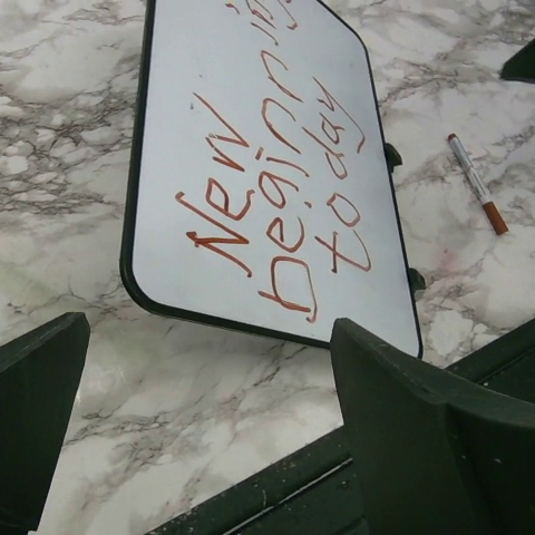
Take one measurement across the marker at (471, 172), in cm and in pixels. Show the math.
Physical size ≈ 14.1 cm
Endpoints: (451, 134), (503, 233)
Size in pixels = √((503 − 451)² + (233 − 134)²) = 112 px
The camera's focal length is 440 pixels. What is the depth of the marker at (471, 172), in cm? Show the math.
Distance from the camera = focal length × physical size / size in pixels = 440 × 14.1 / 112 = 55.4 cm
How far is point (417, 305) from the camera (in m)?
0.457
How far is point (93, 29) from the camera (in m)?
0.512
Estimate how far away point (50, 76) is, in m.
0.478
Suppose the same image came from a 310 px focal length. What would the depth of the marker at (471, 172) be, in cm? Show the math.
Distance from the camera = focal length × physical size / size in pixels = 310 × 14.1 / 112 = 39.0 cm
